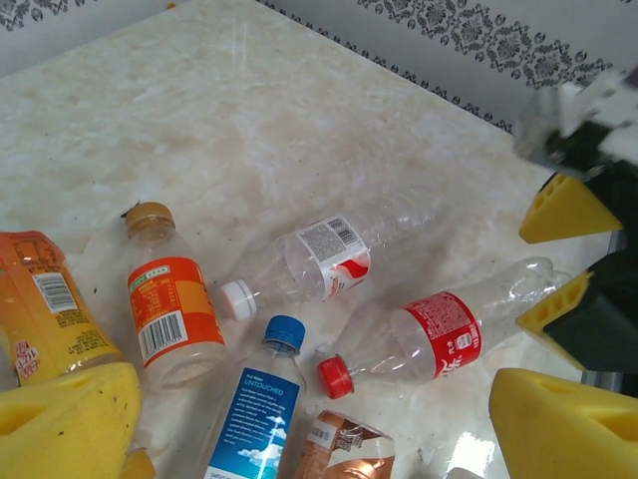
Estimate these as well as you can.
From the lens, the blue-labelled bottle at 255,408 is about 9.9 inches away.
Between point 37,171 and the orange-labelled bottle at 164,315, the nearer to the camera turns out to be the orange-labelled bottle at 164,315.
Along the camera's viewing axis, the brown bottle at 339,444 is 9.5 inches out.
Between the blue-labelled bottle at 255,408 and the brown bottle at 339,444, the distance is 2.2 inches.
